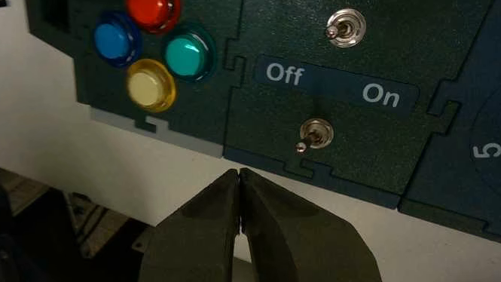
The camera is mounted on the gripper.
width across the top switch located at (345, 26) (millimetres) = 17
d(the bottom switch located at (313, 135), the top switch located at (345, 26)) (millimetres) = 55
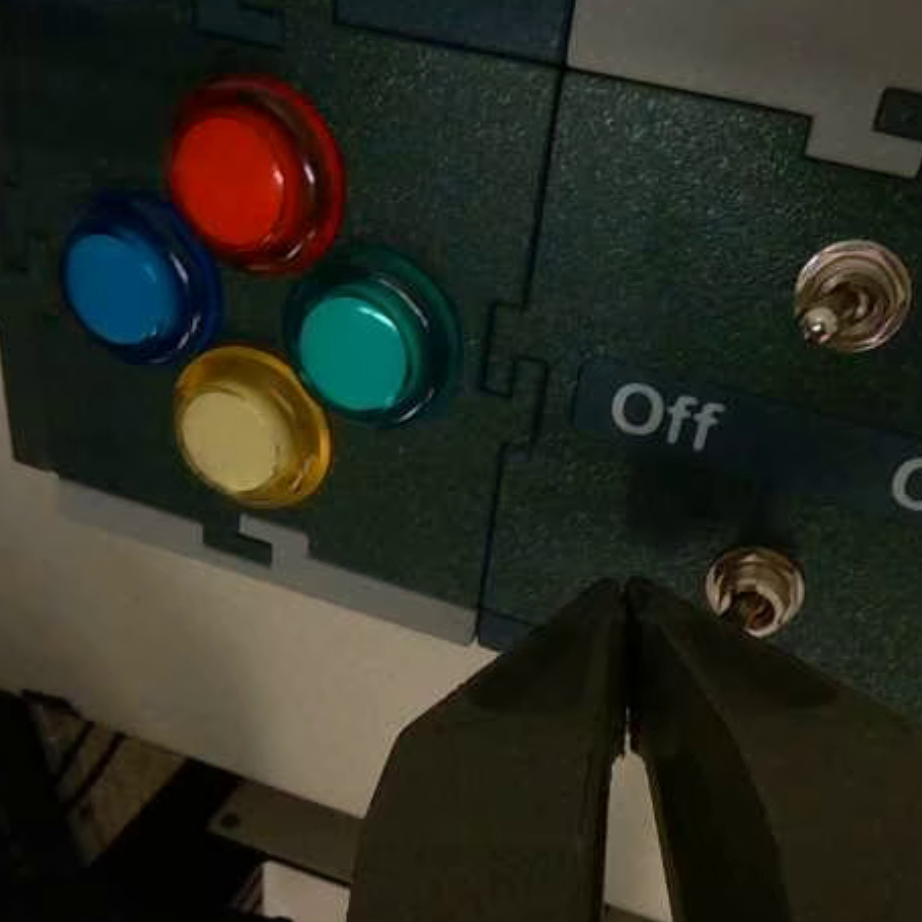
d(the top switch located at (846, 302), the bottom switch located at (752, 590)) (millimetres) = 52
